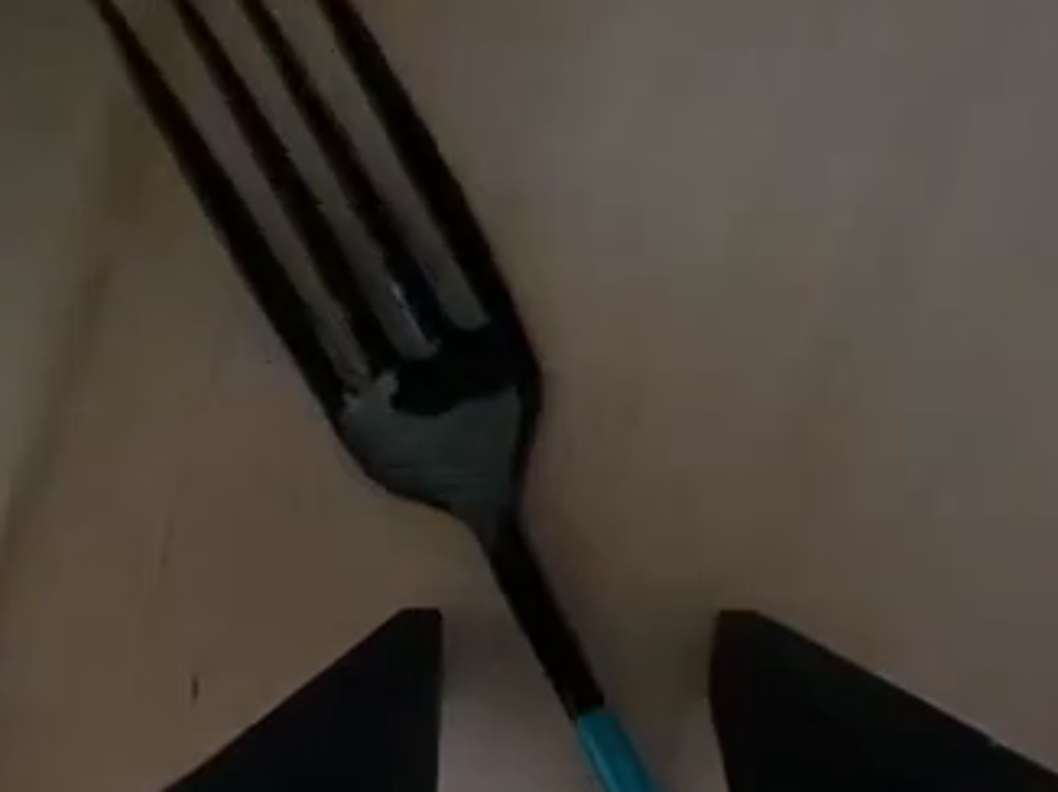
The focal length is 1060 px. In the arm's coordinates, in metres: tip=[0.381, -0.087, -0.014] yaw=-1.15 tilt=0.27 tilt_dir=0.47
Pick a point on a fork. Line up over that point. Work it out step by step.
Fork: pixel (420, 368)
Going straight down, the gripper lands at: (594, 670)
Error right in the image ≈ -0.017 m
Error up in the image ≈ 0.031 m
Image right, in the arm's axes = (cos(yaw), sin(yaw)) = (cos(-1.15), sin(-1.15)) = (0.408, -0.913)
Image up, in the arm's axes = (-sin(yaw), cos(yaw)) = (0.913, 0.408)
Move = error right × image right + error up × image up = -0.017 × (0.408, -0.913) + 0.031 × (0.913, 0.408) = (0.021, 0.028) m
Target = tip + move = (0.381, -0.087) + (0.021, 0.028) = (0.402, -0.059) m
Distance to move = √(0.021² + 0.028²) = 0.035 m
Lined up before moving (within 0.02 m)? 0.035 ≥ 0.02, so no
